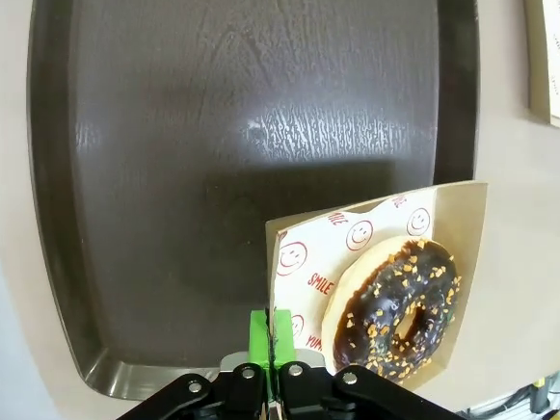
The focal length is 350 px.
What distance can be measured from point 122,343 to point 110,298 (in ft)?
0.14

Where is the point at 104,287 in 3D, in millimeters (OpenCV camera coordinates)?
(-127, 55, 226)

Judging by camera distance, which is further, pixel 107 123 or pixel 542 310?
pixel 542 310

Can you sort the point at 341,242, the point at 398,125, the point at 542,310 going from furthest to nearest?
the point at 542,310 > the point at 398,125 > the point at 341,242

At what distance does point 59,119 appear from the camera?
189 mm

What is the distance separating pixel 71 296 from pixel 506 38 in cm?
38.9

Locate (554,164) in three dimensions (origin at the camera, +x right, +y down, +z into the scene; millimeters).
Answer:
(256, -45, 252)

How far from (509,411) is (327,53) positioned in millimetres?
821

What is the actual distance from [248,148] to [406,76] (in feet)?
0.38

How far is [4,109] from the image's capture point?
188 mm

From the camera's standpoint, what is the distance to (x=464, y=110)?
0.21 metres

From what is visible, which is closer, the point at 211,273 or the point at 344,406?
the point at 344,406

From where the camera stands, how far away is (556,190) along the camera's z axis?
0.852ft

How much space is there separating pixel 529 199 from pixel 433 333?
0.18m

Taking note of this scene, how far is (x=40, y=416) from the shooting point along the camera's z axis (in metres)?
0.26

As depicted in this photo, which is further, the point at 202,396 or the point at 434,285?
the point at 434,285

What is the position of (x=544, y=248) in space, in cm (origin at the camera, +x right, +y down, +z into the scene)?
(26.1, 3.6, 27.4)

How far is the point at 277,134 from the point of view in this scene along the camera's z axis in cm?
21.3

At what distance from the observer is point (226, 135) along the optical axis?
0.21m

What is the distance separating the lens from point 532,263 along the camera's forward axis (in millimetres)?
276

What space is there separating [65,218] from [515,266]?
1.229 ft

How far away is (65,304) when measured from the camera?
20.7 cm

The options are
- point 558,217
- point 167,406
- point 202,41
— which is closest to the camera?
point 167,406
